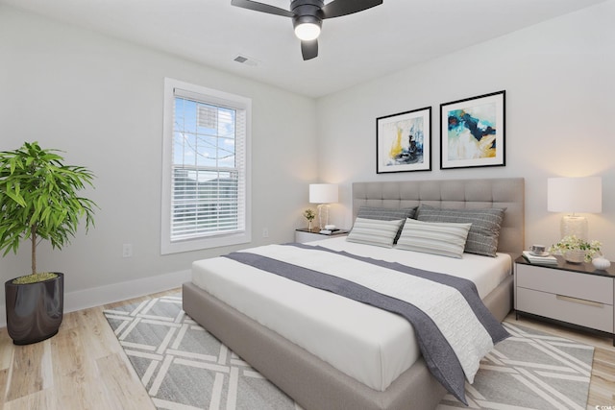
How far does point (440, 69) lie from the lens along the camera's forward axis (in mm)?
3412

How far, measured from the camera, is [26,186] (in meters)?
2.14

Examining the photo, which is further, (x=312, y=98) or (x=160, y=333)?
(x=312, y=98)

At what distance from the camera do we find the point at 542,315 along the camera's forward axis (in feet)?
7.77

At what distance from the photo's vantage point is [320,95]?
15.6 ft

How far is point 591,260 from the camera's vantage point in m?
2.34

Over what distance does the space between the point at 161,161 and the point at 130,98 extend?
711mm

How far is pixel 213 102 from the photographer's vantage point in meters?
3.74

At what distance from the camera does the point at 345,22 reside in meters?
2.70

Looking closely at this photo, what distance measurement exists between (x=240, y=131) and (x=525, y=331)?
12.2 ft

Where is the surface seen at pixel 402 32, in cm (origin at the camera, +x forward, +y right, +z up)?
(288, 92, 169)

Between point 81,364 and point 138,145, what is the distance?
6.96 feet

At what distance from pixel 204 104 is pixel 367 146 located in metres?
2.25

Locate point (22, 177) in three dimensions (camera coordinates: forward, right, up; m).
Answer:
(2.10, -2.04, 0.20)

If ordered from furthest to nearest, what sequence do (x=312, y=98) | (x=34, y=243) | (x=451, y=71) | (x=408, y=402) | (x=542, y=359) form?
(x=312, y=98)
(x=451, y=71)
(x=34, y=243)
(x=542, y=359)
(x=408, y=402)

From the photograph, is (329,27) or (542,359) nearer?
(542,359)

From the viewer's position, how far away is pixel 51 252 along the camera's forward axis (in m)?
2.70

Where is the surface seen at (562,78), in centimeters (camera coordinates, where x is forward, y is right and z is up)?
(265, 230, 114)

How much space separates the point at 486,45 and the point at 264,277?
3224mm

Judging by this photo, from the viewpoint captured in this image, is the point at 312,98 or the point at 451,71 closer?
the point at 451,71

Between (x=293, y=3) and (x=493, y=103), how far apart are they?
7.31 feet

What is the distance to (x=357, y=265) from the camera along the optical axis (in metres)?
2.25

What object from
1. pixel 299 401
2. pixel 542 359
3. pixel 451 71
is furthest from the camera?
pixel 451 71
